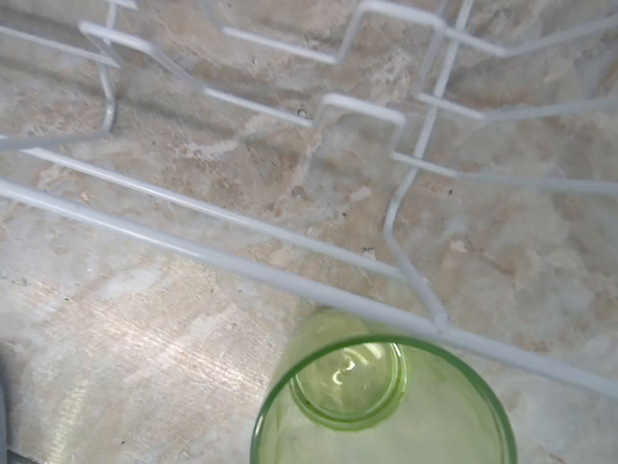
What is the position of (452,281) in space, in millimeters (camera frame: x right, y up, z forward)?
(70, -25, 225)

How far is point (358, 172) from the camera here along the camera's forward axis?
0.721 ft

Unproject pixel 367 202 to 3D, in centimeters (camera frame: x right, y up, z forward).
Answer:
(2.7, 1.3, 22.1)

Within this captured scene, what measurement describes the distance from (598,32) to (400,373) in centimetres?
17.0

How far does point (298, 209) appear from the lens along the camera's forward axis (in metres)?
0.220

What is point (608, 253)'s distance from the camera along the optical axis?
227 millimetres

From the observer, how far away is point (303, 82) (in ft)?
0.709

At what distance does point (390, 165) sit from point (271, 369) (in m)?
0.115

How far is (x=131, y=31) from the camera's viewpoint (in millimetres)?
211

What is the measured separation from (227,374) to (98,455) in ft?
0.302

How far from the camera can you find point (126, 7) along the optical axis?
0.210m

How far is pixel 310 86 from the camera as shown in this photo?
216 millimetres

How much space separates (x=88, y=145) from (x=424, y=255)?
181 millimetres

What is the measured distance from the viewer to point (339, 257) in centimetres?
22.1

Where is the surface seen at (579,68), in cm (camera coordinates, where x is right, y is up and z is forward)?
(11.9, 6.7, 22.1)

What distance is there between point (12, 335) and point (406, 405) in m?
0.222

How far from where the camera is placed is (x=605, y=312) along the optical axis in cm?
22.8

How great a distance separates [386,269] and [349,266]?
0.019 metres
